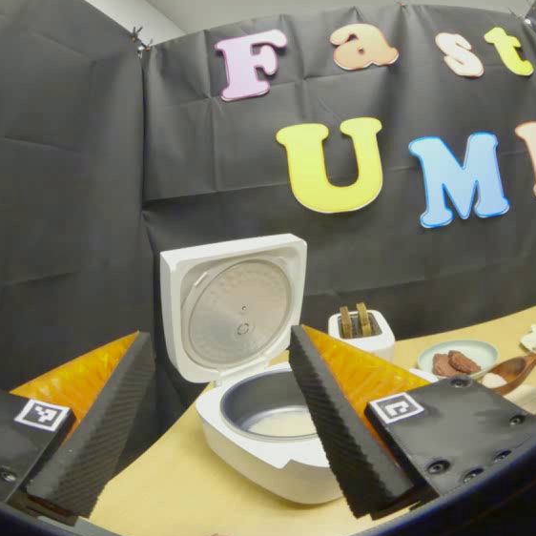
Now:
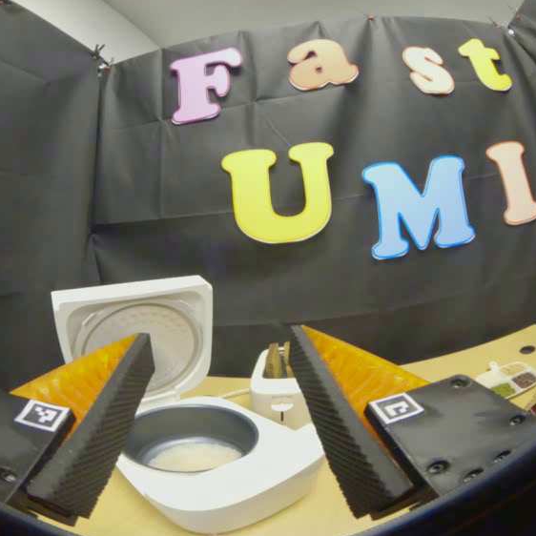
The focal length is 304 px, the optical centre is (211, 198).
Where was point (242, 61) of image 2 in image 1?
[287, 42]
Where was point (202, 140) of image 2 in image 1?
[253, 116]
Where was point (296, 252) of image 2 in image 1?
[349, 221]
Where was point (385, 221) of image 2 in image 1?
[431, 192]
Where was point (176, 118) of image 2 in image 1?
[226, 95]
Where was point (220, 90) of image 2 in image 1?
[268, 68]
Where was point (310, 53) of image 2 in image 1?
[351, 36]
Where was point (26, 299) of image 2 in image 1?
[80, 279]
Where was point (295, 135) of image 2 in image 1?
[344, 111]
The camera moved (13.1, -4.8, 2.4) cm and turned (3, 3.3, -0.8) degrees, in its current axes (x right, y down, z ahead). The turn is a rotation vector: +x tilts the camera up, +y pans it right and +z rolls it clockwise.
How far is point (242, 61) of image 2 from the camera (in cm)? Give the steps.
In image 1: (287, 42)
Lens distortion: too large to triangulate
Depth ≈ 108.3 cm
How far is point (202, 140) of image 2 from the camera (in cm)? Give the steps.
In image 1: (253, 116)
Lens distortion: too large to triangulate
Depth ≈ 105.9 cm
